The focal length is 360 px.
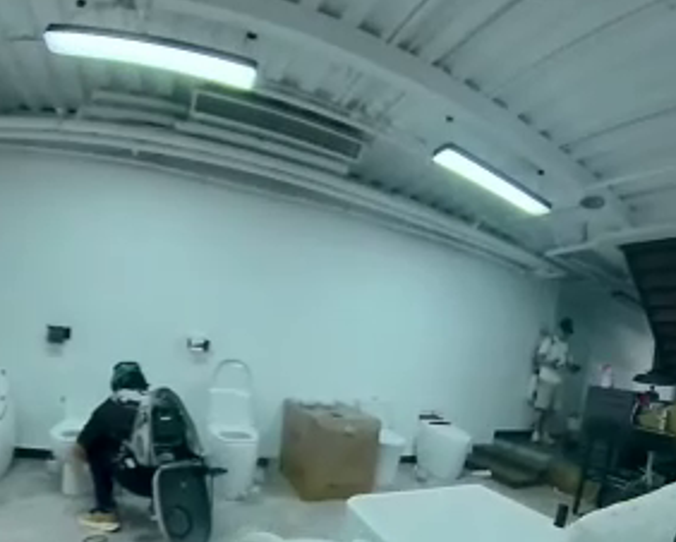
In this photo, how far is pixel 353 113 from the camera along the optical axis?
2.820 meters

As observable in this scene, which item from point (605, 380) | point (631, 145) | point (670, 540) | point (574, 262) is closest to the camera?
point (670, 540)

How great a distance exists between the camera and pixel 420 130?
300.0cm

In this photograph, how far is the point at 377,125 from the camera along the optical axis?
2.899 metres

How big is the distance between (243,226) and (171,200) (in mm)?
660

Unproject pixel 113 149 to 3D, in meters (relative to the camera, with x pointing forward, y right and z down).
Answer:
(2.931, -1.864, -1.095)

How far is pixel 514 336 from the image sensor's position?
4.483 meters

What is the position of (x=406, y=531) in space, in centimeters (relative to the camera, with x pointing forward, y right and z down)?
(111.7, 25.1, 97.1)

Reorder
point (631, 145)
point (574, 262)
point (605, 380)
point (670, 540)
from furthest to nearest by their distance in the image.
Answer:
1. point (574, 262)
2. point (605, 380)
3. point (631, 145)
4. point (670, 540)

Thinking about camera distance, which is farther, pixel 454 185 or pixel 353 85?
pixel 454 185

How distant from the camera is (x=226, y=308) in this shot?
3156 millimetres

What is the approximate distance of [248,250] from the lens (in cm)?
331.5

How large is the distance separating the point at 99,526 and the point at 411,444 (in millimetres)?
3110

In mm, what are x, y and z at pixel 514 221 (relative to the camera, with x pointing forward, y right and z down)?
(4052, 2014, -645)

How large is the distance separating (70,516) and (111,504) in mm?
355

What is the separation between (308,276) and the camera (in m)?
3.490

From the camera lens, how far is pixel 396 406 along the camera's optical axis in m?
3.640

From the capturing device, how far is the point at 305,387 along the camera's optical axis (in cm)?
329.9

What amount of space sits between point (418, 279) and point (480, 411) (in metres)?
1.871

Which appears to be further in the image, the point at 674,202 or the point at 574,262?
the point at 574,262

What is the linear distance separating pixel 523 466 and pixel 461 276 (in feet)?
7.633

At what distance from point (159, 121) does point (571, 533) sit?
3.376 m

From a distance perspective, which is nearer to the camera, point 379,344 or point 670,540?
point 670,540
